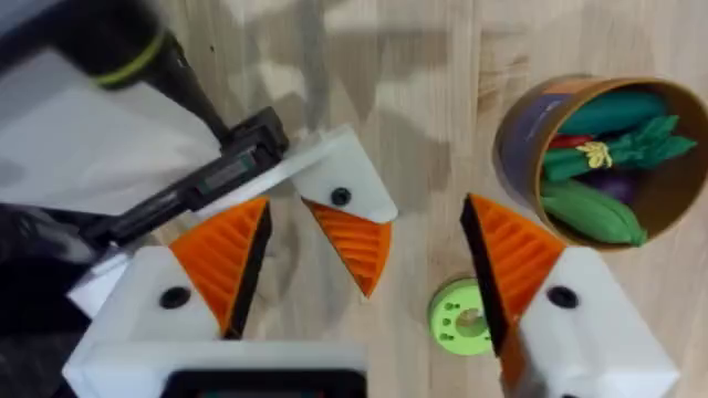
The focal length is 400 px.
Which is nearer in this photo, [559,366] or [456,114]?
[559,366]

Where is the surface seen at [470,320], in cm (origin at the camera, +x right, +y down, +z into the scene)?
(12.5, 14.3, 45.4)

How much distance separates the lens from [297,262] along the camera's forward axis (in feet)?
1.38

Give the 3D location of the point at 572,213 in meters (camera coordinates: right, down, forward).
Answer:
(0.172, 0.017, 0.327)

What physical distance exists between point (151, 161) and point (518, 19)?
0.33 metres

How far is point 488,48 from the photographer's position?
0.36m

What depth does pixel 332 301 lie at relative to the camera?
0.44m

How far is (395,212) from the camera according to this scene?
0.22 meters

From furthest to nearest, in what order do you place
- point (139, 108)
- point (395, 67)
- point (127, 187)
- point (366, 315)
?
point (366, 315) > point (395, 67) > point (127, 187) > point (139, 108)

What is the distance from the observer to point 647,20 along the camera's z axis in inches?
14.28

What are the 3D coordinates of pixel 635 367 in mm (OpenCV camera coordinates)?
(69, 44, 101)

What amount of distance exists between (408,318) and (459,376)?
107 millimetres

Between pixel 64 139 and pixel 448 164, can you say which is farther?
pixel 448 164

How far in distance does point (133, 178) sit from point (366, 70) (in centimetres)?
24.6

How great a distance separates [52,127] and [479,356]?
47.8cm

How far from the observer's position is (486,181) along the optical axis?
15.92 inches

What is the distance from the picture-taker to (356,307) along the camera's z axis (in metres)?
0.44

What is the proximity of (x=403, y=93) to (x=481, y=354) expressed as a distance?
1.042 ft

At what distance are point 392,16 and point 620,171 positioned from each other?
0.782 ft

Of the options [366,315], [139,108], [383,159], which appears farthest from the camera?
[366,315]

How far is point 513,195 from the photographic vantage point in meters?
0.41

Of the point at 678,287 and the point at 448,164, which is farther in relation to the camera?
the point at 678,287

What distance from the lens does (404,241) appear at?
0.42 meters
